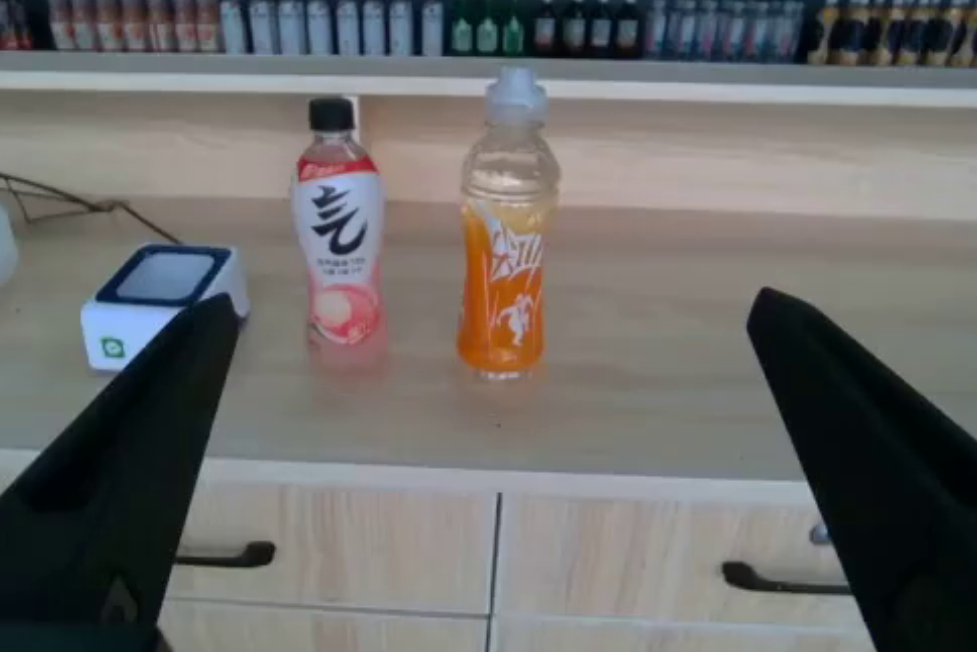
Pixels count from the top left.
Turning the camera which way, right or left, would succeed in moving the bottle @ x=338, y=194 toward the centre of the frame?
Left.
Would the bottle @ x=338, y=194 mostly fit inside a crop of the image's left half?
Yes.
